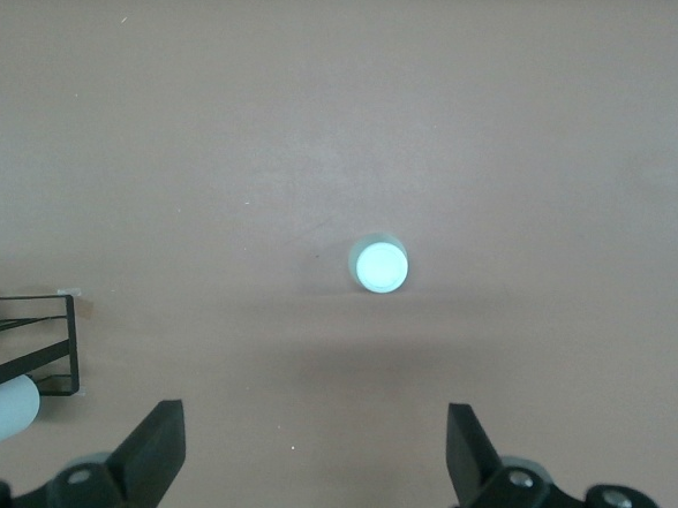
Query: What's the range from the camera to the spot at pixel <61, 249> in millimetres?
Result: roughly 582 mm
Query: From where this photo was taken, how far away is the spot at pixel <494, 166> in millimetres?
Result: roughly 555 mm
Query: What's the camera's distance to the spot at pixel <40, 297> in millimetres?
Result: roughly 586 mm
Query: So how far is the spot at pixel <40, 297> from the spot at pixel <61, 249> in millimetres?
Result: roughly 70 mm
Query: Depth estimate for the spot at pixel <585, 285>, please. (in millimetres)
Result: roughly 562 mm
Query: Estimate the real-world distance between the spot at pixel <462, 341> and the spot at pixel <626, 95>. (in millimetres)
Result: roughly 371 mm
